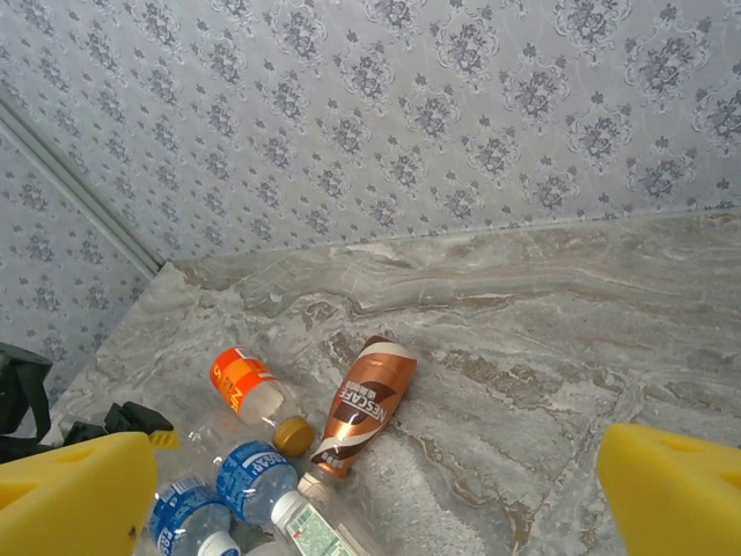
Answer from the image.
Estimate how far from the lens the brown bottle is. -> About 16.9 in
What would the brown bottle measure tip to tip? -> About 5.4 in
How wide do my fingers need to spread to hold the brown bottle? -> About 2.2 in
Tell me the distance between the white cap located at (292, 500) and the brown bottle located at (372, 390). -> About 4.6 in
